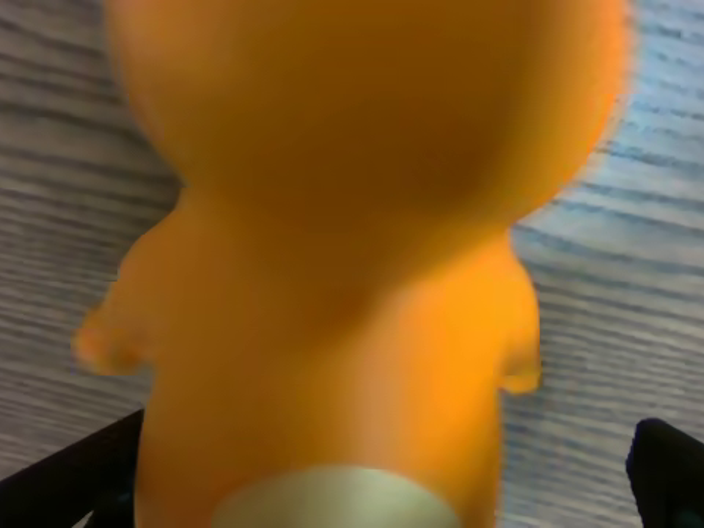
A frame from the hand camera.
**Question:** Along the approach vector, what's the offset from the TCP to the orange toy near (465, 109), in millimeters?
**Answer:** 30 millimeters

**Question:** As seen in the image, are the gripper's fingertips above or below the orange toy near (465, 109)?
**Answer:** below

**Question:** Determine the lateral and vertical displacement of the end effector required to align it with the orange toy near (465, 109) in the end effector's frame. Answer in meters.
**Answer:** right 0.014 meters and up 0.058 meters

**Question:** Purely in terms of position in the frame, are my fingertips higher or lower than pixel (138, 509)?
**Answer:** higher

